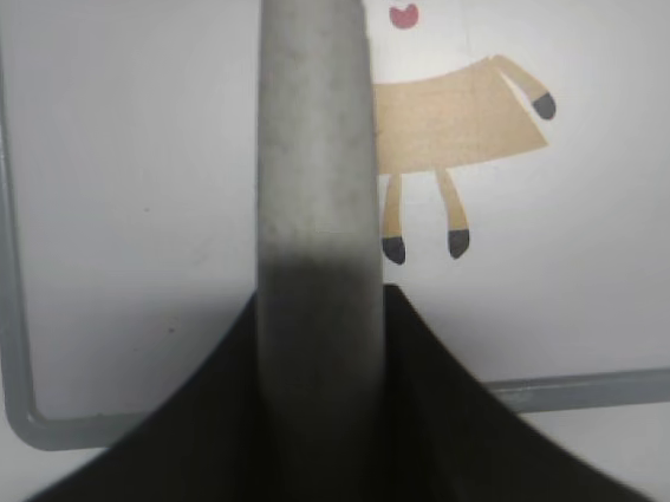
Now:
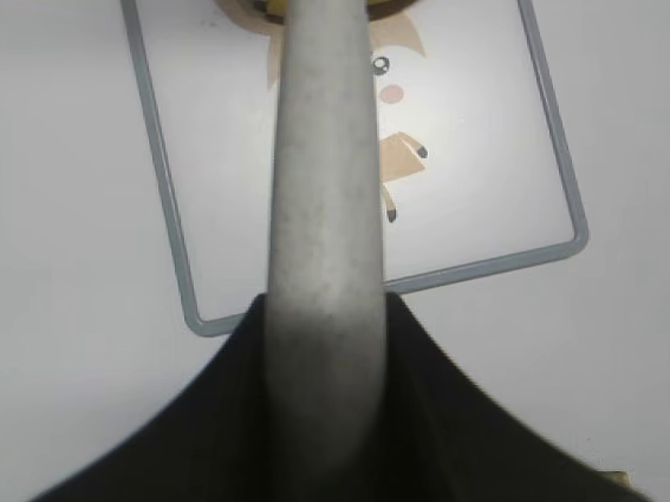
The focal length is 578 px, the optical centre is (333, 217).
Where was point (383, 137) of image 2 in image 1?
[460, 69]
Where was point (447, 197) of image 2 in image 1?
[595, 213]
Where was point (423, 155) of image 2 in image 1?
[546, 113]
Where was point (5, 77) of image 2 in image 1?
out of view
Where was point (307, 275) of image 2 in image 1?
moved
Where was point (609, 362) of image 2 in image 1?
out of view
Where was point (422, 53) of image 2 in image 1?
out of view
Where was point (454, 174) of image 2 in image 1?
[617, 159]
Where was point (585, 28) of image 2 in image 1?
out of view
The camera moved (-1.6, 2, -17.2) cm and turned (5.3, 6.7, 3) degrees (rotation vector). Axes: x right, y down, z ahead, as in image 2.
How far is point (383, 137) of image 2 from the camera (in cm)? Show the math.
Same point in image 1: (460, 69)
Lens distortion: small
With the camera's turn undone = (460, 69) rotated by (-5.3, -6.7, -3) degrees = (383, 122)
Shift in y = 122 − 137 = -15 px
Pixels from centre = 122 − 217 = -95 px
Depth = (focal length × move down − pixels from centre × move ahead) / shift = (578 × 2 − (-95) × (-17.2)) / (-15) = (1156 − 1634) / (-15) = -478 / (-15) = 31.9 cm
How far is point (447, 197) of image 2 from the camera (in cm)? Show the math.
Same point in image 1: (595, 213)
Lens distortion: small
With the camera's turn undone = (595, 213) rotated by (-5.3, -6.7, -3) degrees = (519, 254)
Shift in x = 519 − 447 = 72 px
Pixels from centre = 519 − 333 = 186 px
Depth = (focal length × move right − pixels from centre × move ahead) / shift = (578 × (-1.6) − 186 × (-17.2)) / 72 = (-924.8 − (-3199.2)) / 72 = 2274.4 / 72 = 31.6 cm
